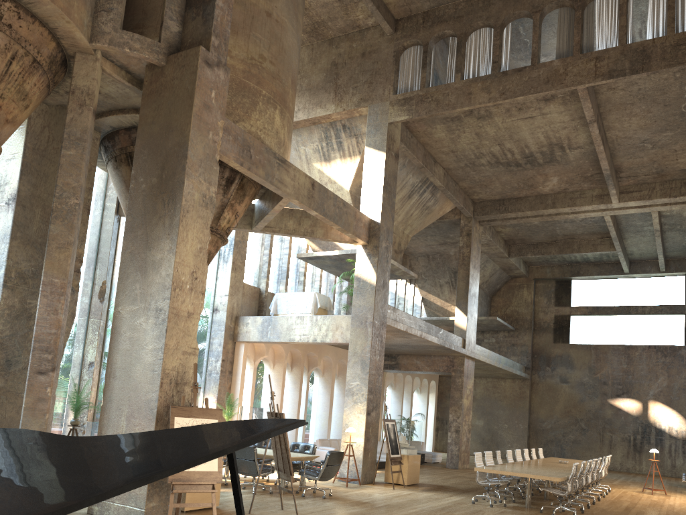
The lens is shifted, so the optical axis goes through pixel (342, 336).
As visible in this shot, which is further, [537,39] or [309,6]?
[309,6]

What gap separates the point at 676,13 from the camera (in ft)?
39.0

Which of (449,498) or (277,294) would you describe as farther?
(277,294)

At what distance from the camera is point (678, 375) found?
25.3 meters

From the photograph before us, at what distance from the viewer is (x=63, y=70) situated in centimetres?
867

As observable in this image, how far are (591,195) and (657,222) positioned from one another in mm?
2866

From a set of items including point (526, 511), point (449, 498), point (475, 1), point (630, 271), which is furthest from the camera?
point (630, 271)

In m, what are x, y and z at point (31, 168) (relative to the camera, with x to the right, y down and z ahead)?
(-5.13, -2.78, 9.71)

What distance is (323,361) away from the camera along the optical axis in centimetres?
2077

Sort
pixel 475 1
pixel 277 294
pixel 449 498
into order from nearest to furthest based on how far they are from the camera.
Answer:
pixel 449 498 < pixel 475 1 < pixel 277 294

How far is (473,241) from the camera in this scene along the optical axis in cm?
2103

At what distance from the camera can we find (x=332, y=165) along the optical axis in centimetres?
1658

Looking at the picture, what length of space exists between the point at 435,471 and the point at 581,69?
1168cm

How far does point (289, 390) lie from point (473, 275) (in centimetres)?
774

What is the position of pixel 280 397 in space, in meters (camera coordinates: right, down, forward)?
(-1.91, 1.84, 17.99)

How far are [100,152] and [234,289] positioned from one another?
567 cm

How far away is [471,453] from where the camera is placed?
28.9 meters

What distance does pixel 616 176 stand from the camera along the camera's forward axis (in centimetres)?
1782

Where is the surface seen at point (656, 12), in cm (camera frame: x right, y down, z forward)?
(645, -667, 1211)

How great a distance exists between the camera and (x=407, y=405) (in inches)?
1044

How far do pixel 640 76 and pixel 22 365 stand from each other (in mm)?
12871

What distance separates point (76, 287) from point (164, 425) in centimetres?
423

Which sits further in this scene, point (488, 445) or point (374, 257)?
point (488, 445)
